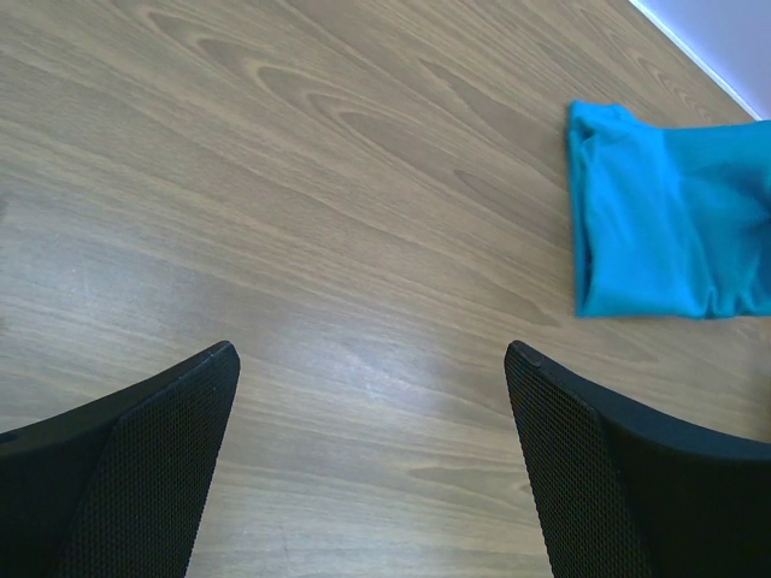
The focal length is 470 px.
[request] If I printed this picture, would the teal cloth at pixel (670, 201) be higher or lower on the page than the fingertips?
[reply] higher
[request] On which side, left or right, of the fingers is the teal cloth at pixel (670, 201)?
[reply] right
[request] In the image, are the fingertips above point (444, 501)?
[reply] yes
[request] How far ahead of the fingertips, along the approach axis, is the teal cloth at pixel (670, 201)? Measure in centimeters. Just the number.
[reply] 29.2
